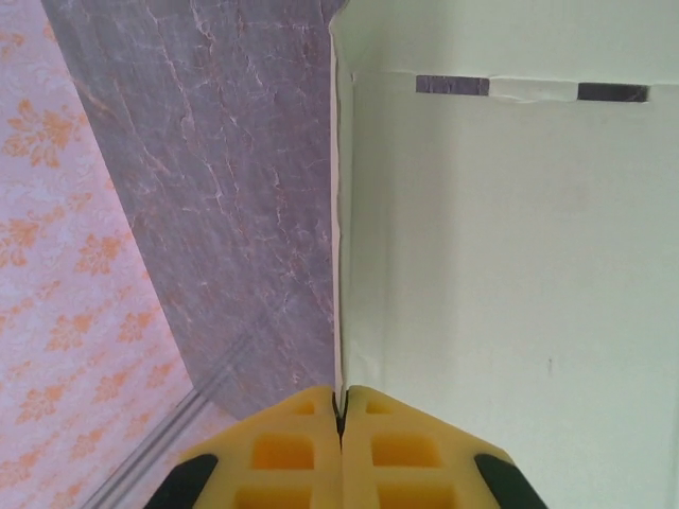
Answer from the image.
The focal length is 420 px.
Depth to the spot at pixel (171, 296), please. 19.6 in
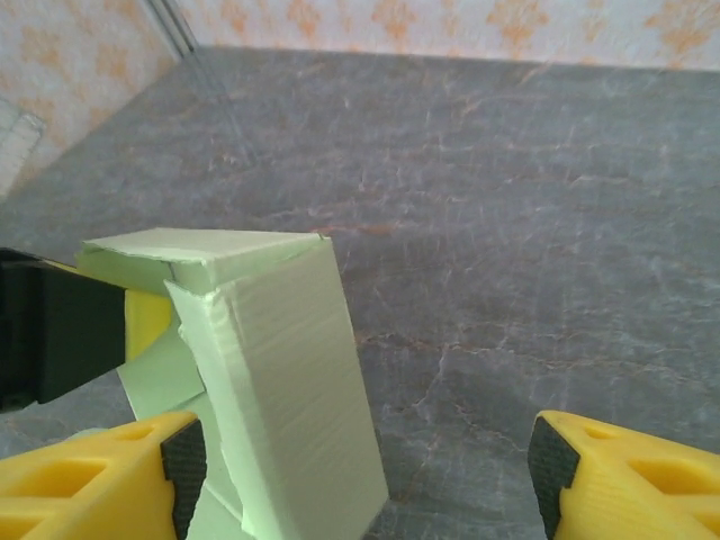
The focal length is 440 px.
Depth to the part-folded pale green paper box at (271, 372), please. 4.7 in
